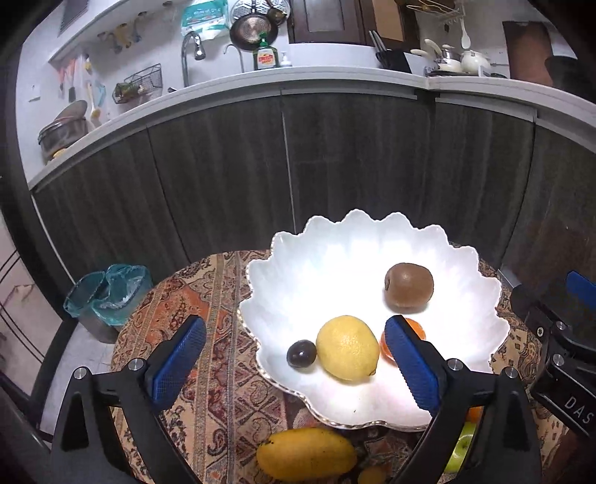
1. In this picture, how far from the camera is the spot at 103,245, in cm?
70.6 centimeters
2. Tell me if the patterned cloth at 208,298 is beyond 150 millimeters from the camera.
yes
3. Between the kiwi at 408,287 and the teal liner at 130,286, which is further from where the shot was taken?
the teal liner
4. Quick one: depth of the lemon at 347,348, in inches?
6.8 inches
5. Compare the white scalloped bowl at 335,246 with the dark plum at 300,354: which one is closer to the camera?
the dark plum
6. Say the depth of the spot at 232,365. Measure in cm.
21.9 centimeters
